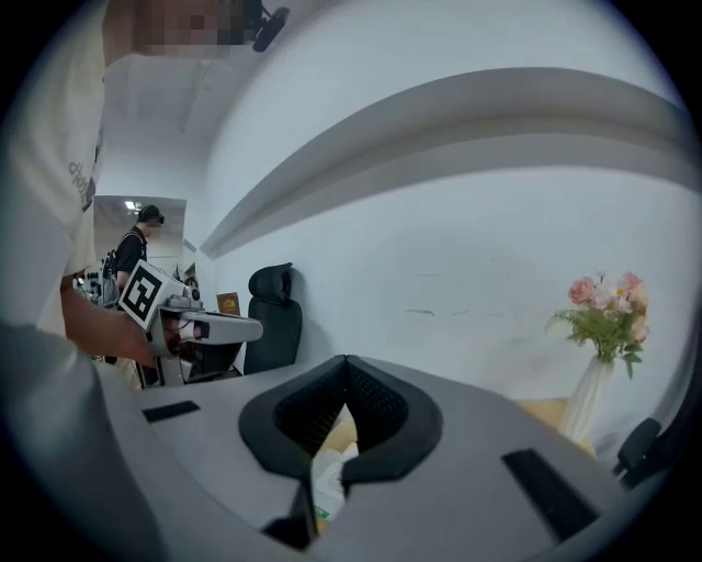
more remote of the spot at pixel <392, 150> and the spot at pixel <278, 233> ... the spot at pixel <278, 233>
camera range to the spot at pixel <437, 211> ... 15 inches
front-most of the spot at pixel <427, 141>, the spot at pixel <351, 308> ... the spot at pixel <427, 141>
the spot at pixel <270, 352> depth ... 24 inches
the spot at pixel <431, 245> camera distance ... 16 inches
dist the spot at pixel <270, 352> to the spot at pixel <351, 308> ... 15 inches
